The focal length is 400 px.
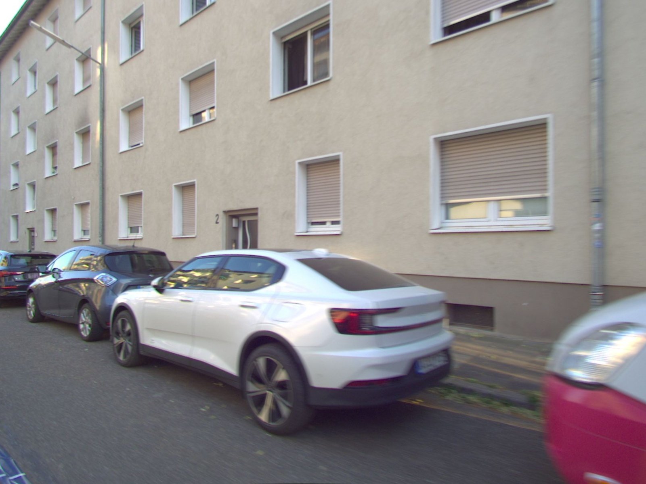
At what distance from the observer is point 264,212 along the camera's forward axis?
9.41m

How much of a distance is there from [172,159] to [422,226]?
8.34 meters

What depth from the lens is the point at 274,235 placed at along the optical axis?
362 inches

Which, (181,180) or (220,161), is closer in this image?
(220,161)

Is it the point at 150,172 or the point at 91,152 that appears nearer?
the point at 150,172

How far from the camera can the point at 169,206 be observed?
39.6 feet

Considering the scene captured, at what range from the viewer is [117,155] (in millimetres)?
14412

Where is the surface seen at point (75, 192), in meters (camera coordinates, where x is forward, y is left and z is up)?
(17.03, 10.75, 2.10)

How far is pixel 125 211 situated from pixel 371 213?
35.5 feet

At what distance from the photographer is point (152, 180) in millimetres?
12812

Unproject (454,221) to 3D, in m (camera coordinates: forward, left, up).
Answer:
(6.96, -2.24, 0.34)

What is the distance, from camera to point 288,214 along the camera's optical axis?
8909 millimetres

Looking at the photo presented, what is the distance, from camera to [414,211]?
277 inches

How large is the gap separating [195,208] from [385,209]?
6015 mm

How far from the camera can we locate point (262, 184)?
9441 millimetres

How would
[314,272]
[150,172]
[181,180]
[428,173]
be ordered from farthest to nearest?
[150,172] > [181,180] > [428,173] > [314,272]

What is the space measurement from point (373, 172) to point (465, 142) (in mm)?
1638

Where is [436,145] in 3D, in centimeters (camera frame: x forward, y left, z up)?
(715, -198, 165)

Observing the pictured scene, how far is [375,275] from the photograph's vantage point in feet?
12.4

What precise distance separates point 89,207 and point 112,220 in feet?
6.95

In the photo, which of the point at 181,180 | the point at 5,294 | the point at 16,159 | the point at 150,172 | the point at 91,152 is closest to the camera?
the point at 5,294

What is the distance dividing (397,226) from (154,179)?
873 centimetres

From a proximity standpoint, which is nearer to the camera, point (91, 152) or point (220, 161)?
point (220, 161)
